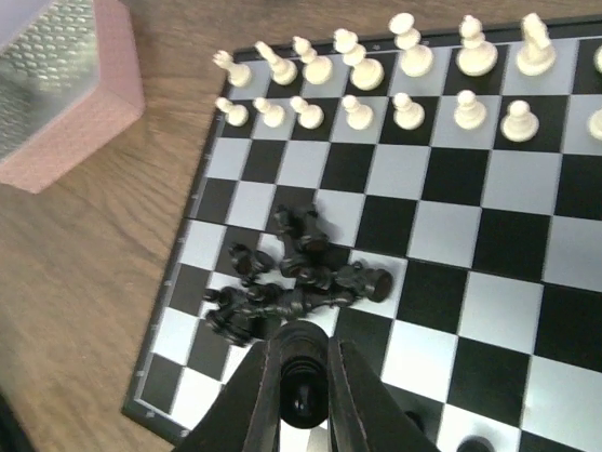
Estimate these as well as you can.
estimated 3D distance, the spot at pixel column 286, row 448 to the spot at pixel column 32, row 111: 48.5 cm
estimated 3D distance, the spot at pixel column 353, row 416 to the spot at pixel column 530, row 137: 19.5 cm
estimated 3D distance, the spot at pixel column 24, row 134 to the spot at pixel column 532, row 304: 52.8 cm
